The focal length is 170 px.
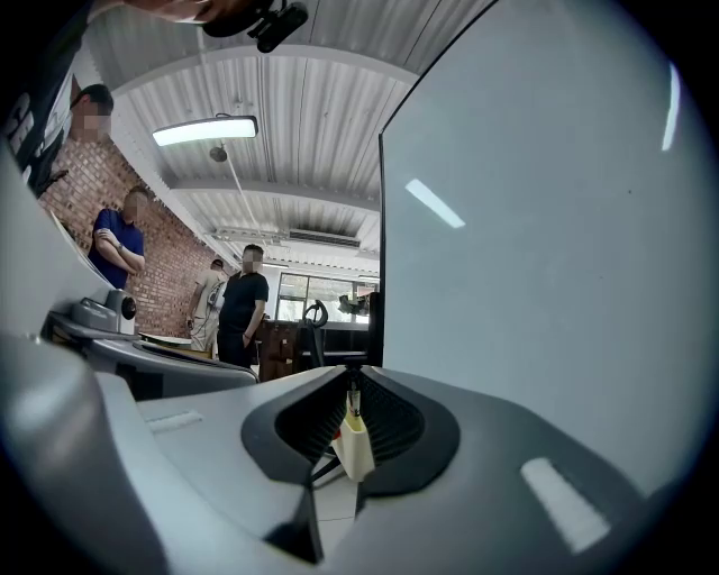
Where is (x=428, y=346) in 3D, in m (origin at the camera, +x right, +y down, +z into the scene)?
(0.094, 0.084, 0.213)

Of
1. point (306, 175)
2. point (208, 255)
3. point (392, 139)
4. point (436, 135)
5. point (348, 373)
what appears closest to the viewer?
point (348, 373)

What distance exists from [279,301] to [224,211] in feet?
8.12

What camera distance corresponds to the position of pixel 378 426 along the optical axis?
78 mm

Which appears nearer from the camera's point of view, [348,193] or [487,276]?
[487,276]

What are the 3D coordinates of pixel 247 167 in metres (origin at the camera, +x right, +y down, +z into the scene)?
(-1.509, -1.579, 1.781)

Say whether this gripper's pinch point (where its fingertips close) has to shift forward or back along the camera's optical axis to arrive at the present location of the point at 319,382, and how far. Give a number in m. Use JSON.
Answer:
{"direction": "back", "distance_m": 0.027}

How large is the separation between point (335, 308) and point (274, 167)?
3.41m

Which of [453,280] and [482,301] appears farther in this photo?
[453,280]

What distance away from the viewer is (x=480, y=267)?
0.529 feet

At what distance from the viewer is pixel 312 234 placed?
3136 millimetres

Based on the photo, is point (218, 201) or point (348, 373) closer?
point (348, 373)

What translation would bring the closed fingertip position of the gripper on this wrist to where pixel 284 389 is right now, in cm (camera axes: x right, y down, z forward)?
(-2.6, -0.6, -4.2)

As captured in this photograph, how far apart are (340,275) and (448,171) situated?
14.323ft

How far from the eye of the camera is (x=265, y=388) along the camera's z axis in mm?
63

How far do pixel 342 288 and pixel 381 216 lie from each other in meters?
4.21

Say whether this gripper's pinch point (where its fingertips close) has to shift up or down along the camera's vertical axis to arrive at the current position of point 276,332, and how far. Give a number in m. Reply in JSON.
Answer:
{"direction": "down", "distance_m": 0.384}

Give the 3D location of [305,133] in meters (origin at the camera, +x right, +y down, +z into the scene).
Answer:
(-0.578, -1.616, 1.406)

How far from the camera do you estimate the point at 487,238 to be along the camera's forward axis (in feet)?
0.51

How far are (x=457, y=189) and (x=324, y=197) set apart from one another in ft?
7.99

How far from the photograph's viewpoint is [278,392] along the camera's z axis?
0.06 m

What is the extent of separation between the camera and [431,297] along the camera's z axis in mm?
223

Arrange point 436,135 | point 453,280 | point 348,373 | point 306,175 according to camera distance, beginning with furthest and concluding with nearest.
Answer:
point 306,175
point 436,135
point 453,280
point 348,373

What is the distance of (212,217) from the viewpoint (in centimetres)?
275.8

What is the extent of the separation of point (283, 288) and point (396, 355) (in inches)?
175.64

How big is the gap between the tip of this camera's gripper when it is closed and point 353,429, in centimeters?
14.6

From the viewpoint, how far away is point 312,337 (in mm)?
905
